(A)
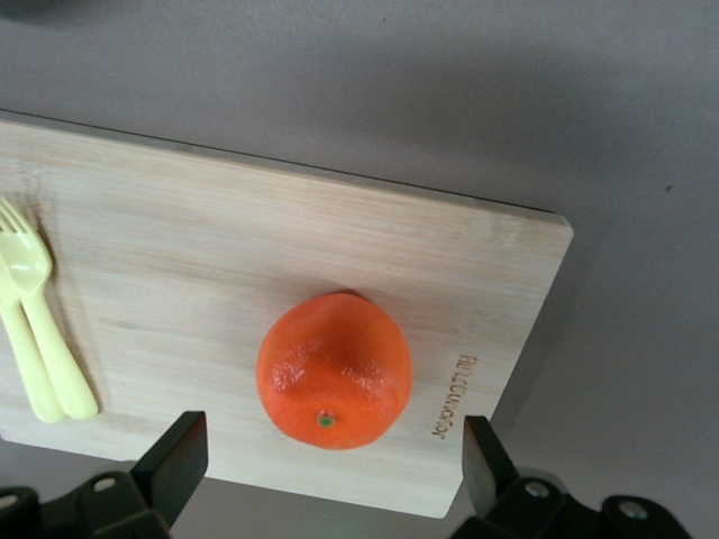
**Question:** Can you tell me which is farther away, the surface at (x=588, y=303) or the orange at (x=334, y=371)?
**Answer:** The surface at (x=588, y=303)

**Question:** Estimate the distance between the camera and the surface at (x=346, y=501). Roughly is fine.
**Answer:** 31 cm

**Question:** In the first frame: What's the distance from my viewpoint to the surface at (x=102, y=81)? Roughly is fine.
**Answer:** 20 cm

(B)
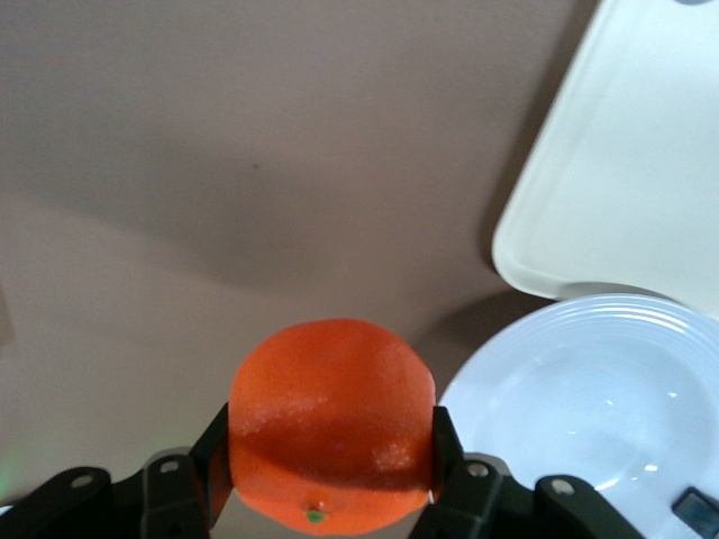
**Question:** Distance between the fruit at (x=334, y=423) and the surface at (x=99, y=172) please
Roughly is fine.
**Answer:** 23 cm

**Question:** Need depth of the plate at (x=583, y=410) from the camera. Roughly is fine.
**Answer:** 31 cm

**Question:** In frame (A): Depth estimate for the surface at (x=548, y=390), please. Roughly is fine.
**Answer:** 27 cm

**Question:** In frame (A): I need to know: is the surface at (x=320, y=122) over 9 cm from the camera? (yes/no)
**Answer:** Yes

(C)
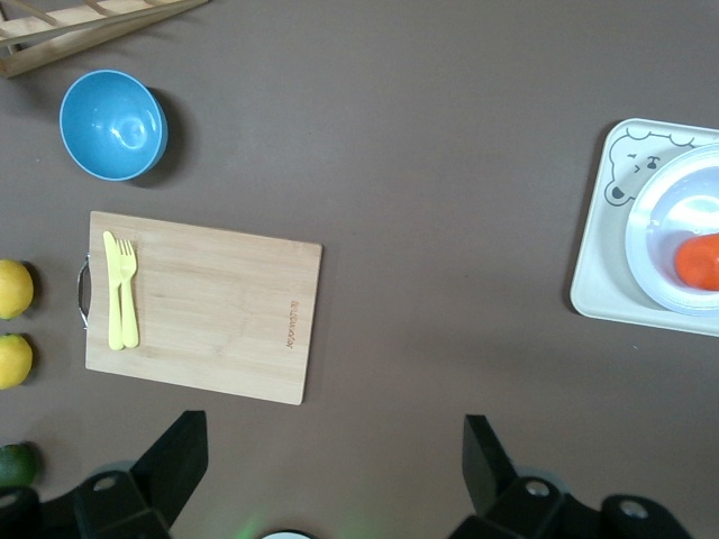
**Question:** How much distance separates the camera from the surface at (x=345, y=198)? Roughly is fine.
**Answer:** 59 cm

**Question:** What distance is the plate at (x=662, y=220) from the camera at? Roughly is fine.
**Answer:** 57 cm

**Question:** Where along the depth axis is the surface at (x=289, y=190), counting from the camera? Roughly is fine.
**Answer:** 60 cm

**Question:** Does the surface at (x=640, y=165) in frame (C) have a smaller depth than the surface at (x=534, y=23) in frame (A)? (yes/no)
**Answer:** No

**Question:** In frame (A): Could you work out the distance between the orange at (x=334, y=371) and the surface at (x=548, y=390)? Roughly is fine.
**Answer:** 15 cm

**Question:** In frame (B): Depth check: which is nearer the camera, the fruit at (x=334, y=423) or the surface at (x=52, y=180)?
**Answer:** The fruit at (x=334, y=423)

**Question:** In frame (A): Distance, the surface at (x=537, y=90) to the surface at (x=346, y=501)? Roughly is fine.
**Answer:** 29 cm

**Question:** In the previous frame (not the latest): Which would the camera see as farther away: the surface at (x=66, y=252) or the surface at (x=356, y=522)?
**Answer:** The surface at (x=66, y=252)

